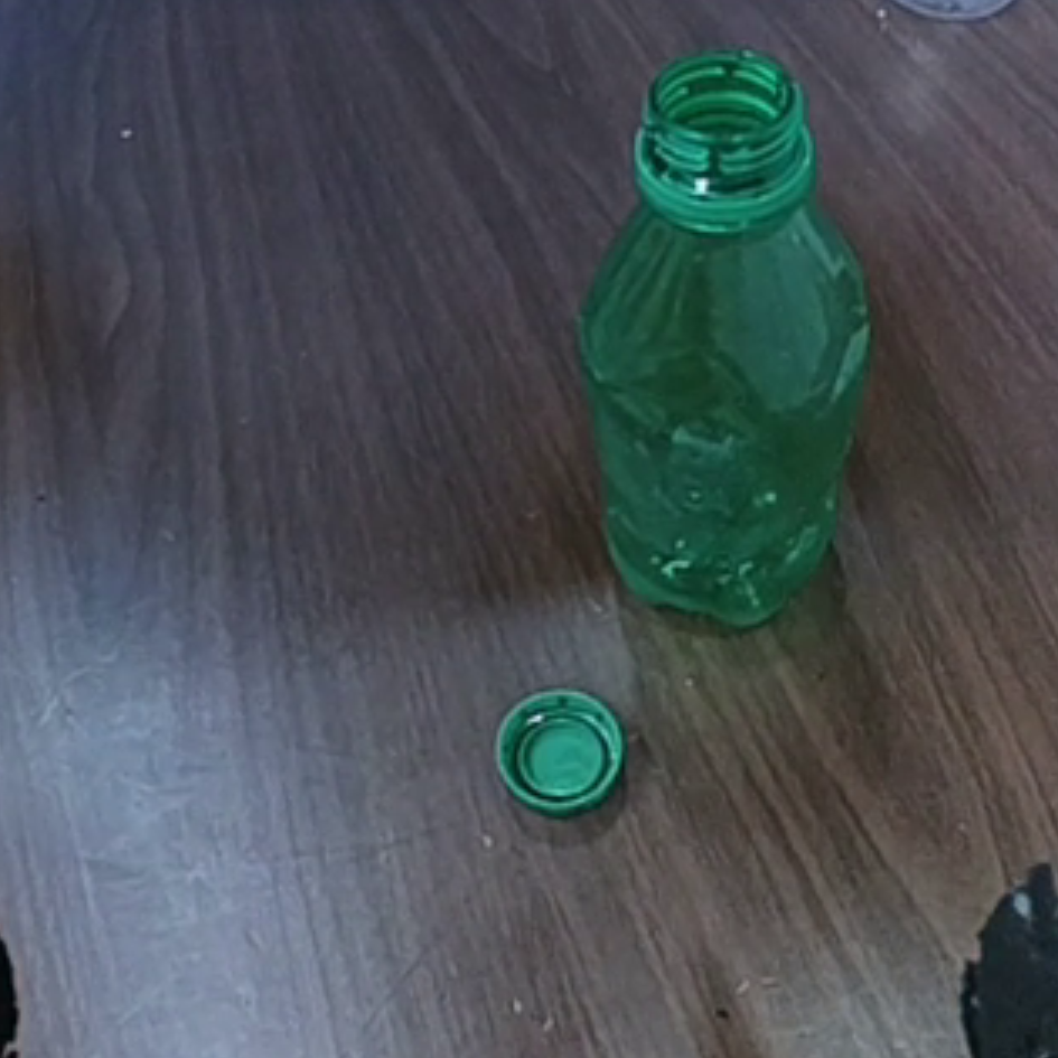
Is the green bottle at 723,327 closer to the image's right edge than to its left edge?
Yes.
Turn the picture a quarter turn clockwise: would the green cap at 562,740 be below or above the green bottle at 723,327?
Above.
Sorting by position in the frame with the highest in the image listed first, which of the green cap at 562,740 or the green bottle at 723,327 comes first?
The green bottle.
